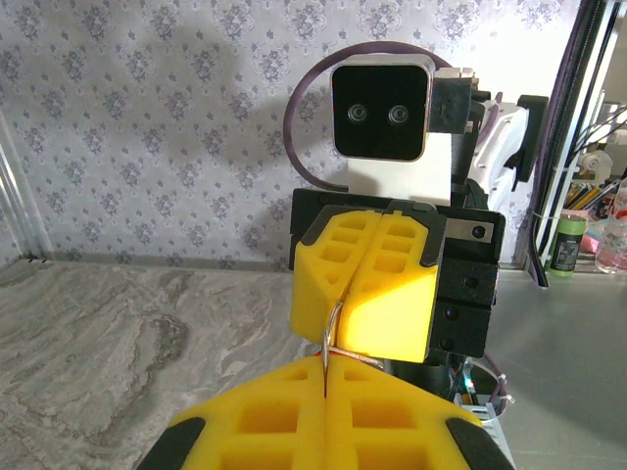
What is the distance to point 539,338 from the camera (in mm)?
569

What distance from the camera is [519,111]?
0.418 meters

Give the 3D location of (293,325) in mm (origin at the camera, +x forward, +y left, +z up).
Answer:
(133, 9, -31)

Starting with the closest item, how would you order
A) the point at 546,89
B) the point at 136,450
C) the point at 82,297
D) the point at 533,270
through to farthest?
the point at 136,450 < the point at 546,89 < the point at 82,297 < the point at 533,270

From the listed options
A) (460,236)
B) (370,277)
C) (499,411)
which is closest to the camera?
(370,277)

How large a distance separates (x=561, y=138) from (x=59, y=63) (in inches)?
33.60

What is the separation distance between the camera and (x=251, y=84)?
652 millimetres

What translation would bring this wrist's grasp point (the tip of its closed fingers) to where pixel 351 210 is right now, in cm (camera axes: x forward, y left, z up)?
(7.0, -1.3, 4.6)

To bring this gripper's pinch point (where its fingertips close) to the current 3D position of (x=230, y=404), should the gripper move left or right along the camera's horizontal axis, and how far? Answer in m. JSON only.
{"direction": "left", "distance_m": 0.017}

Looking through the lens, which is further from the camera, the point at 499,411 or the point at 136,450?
the point at 499,411

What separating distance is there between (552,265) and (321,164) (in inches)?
18.31

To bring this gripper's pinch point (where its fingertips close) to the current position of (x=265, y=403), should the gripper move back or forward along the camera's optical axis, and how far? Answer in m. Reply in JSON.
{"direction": "back", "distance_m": 0.022}

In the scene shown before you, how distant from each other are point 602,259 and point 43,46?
1.083 meters

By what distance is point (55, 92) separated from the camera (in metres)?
0.683

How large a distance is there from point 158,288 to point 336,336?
0.643 metres

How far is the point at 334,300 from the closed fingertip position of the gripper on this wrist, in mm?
24

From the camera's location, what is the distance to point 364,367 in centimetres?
8.2

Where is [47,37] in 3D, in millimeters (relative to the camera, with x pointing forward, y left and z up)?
(642, 457, 334)

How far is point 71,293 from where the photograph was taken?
0.669 m

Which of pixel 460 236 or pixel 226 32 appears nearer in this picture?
pixel 460 236

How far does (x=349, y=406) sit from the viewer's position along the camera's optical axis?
0.226ft

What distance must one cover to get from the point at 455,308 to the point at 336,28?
0.560m

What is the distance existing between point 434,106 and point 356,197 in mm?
52

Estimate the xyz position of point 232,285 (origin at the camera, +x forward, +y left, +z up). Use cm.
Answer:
(69.1, 15.4, -8.9)

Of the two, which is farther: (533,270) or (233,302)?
(533,270)

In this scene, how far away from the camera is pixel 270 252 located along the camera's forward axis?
31.52 inches

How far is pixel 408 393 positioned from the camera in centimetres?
7.1
